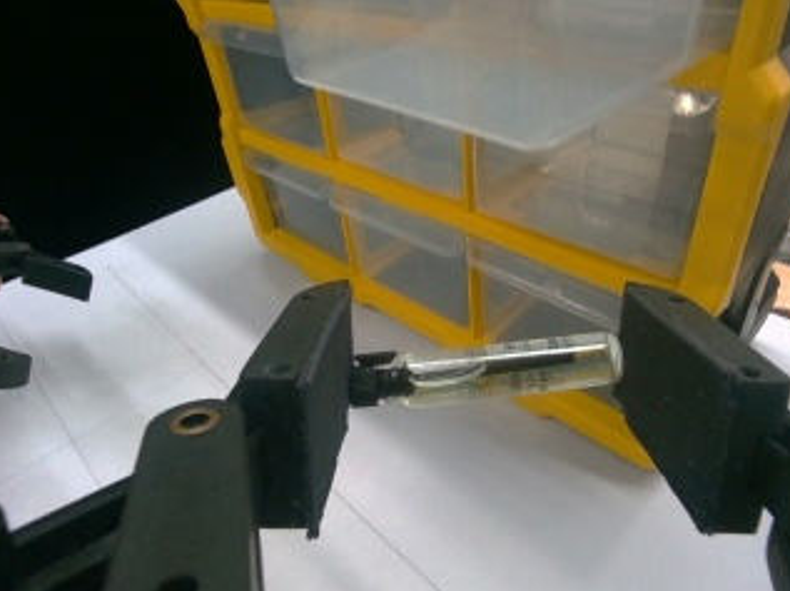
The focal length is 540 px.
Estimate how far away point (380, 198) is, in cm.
34.8
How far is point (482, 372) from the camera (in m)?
0.082
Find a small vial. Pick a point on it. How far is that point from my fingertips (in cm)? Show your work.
Where the fingertips would meet: at (480, 327), depth ≈ 11.2 cm
Small vial: at (522, 367), depth ≈ 8.3 cm
Ahead = object depth − fingertip depth = 8.3 − 11.2 = -2.9 cm
Right of the fingertips ≈ 0.4 cm
Down from the fingertips ≈ 0.4 cm
Straight-line distance = √(ahead² + right² + down²) = √((-2.9)² + 0.4² + 0.4²) = 3.0 cm
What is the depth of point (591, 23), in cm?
12.6
